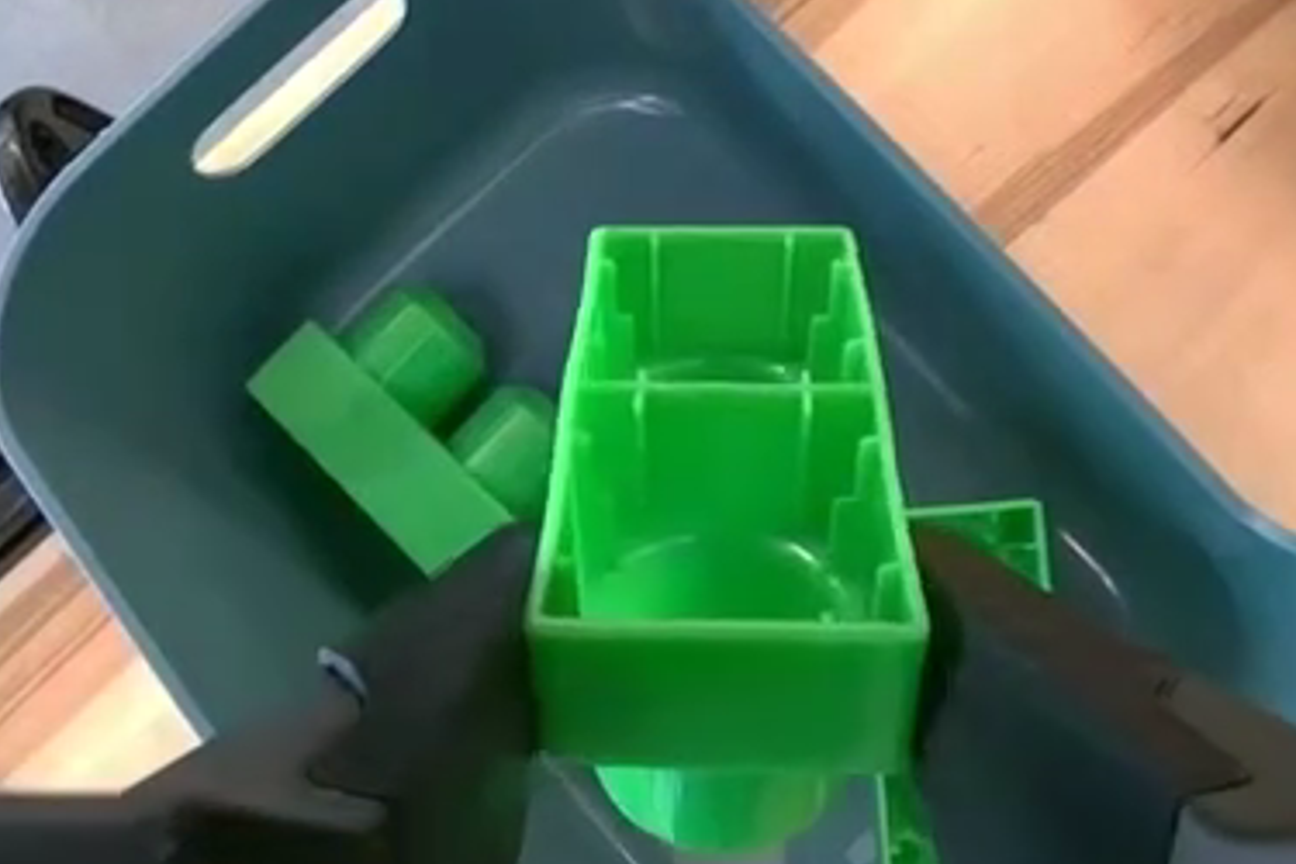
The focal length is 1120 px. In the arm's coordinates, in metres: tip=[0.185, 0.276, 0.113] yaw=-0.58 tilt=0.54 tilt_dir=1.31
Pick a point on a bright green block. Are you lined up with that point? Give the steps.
Bright green block: pixel (724, 533)
Spot straight below the gripper: (730, 581)
Error right in the picture ≈ 0.000 m
Error up in the picture ≈ 0.004 m
Picture right, in the arm's axes = (cos(yaw), sin(yaw)) = (cos(-0.58), sin(-0.58)) = (0.836, -0.548)
Picture up, in the arm's axes = (-sin(yaw), cos(yaw)) = (0.548, 0.836)
Move = error right · picture right + error up · picture up = 0.000 · (0.836, -0.548) + 0.004 · (0.548, 0.836) = (0.002, 0.003) m
Goal = tip + move = (0.185, 0.276) + (0.002, 0.003) = (0.187, 0.279) m
Length of the move = √(0.002² + 0.003²) = 0.004 m
Lined up (within 0.02 m)? 0.004 < 0.02, so yes
